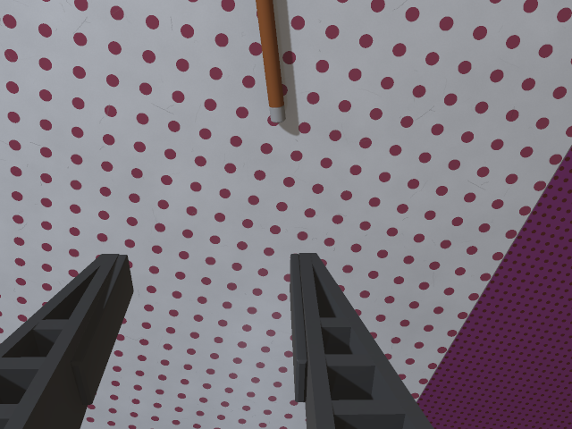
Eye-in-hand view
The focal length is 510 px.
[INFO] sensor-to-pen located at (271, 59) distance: 13.2 inches
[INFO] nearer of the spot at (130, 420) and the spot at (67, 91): the spot at (67, 91)
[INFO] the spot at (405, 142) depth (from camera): 14.7 inches
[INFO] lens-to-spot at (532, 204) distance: 15.7 inches
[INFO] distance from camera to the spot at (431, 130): 14.5 inches
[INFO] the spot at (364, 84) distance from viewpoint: 13.9 inches
